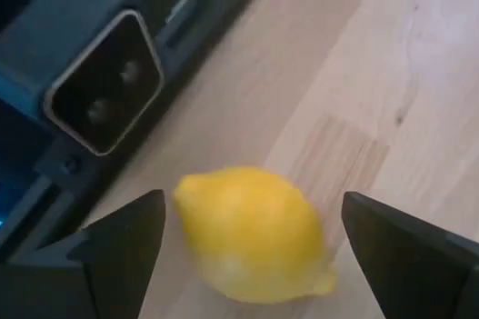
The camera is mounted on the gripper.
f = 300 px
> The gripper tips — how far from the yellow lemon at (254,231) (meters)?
0.021
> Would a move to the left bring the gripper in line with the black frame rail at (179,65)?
yes
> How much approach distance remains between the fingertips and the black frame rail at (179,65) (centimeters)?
4.8
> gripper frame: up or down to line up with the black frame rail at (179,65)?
up
